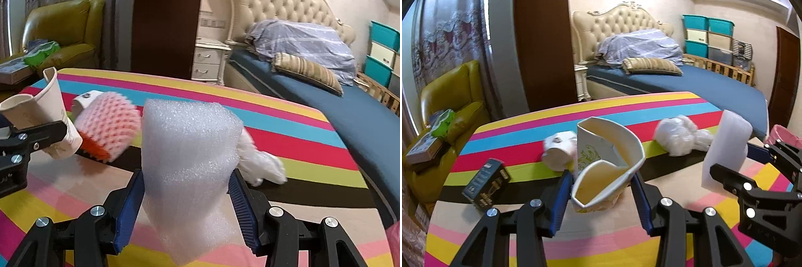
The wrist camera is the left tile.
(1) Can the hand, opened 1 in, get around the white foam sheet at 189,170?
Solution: No
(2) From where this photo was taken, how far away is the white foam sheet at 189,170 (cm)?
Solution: The depth is 8.9 cm.
